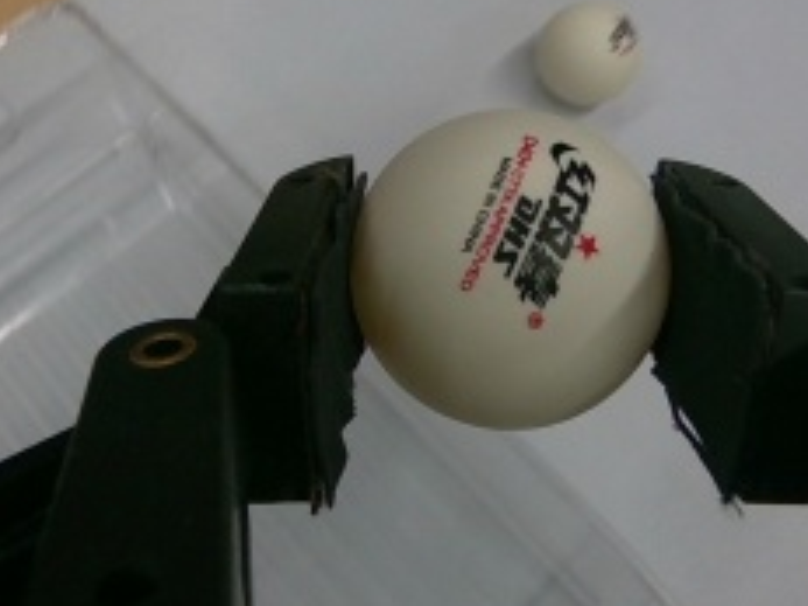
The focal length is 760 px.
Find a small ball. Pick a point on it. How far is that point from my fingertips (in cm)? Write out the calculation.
Where the fingertips would meet: pixel (502, 240), depth ≈ 11.2 cm
Small ball: pixel (589, 50), depth ≈ 27.9 cm
Forward = object depth - fingertip depth = 27.9 - 11.2 = 16.7 cm
Right of the fingertips ≈ 4.8 cm
Down from the fingertips ≈ -6.0 cm
Straight-line distance = sqrt(forward^2 + right^2 + down^2) = sqrt(16.7^2 + 4.8^2 + (-6.0)^2) = 18.4 cm
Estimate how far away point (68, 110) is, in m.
0.300
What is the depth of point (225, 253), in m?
0.277
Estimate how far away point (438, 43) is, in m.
0.319
